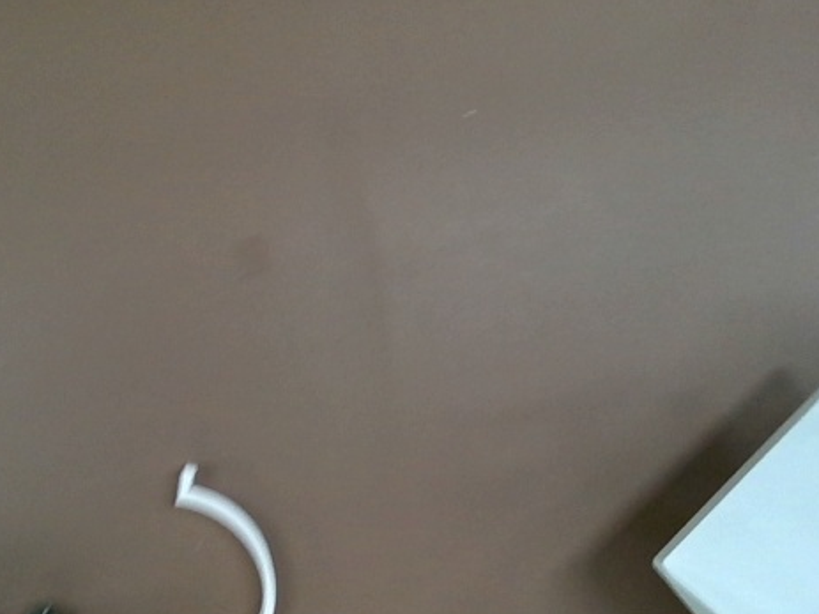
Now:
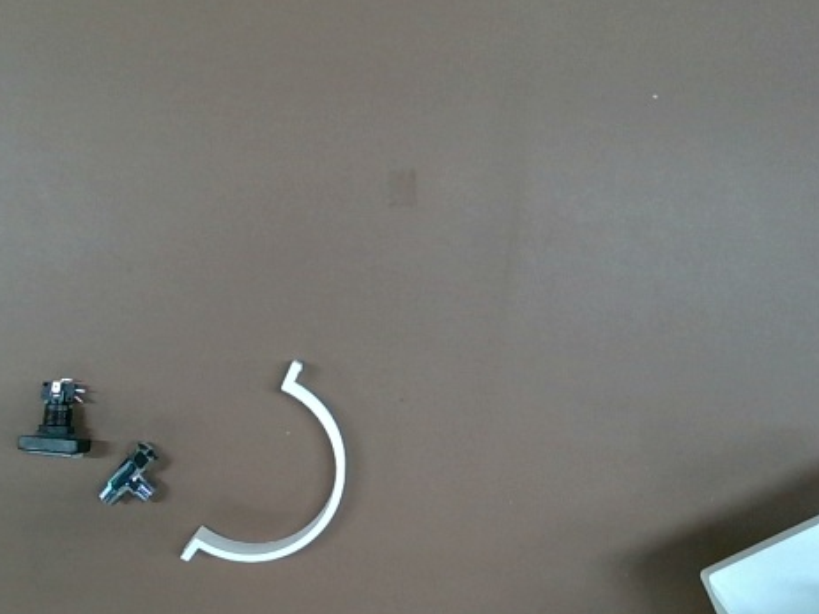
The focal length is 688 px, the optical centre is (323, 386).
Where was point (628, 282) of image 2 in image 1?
[498, 294]
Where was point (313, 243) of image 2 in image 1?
[172, 336]
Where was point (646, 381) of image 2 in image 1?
[543, 386]
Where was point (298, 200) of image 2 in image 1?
[143, 296]
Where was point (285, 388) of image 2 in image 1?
[183, 497]
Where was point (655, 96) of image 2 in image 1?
[469, 113]
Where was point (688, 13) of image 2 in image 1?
[476, 31]
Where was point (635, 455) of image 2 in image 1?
[555, 462]
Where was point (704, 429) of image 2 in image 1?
[610, 416]
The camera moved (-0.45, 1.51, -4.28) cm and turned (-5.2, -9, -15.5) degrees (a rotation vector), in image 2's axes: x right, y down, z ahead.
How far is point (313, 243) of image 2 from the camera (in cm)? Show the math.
In image 1: (172, 336)
Lens distortion: small
Corrected for the turn = (172, 336) rotated by (5.2, 9, 15.5) degrees = (307, 251)
Parallax in y = 251 − 243 = 8 px, too small to triangulate
Depth by eye ≈ 56.2 cm
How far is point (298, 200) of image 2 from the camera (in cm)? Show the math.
In image 1: (143, 296)
Lens distortion: small
Corrected for the turn = (143, 296) rotated by (5.2, 9, 15.5) degrees = (290, 205)
Parallax in x = 290 − 298 = -8 px, too small to triangulate
Depth by eye ≈ 55.8 cm
